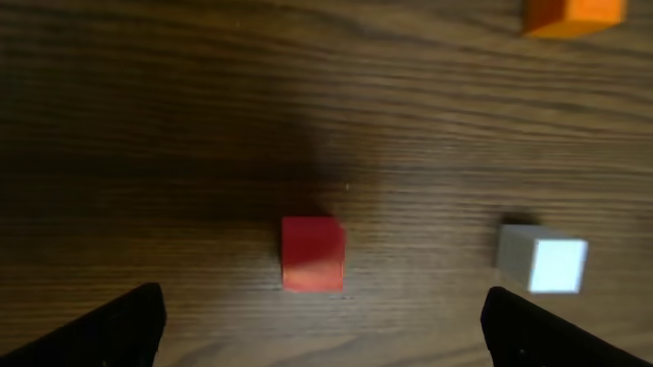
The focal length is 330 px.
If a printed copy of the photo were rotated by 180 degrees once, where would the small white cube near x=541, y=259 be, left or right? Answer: left
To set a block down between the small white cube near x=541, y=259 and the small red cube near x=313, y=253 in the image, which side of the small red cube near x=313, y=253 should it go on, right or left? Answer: right
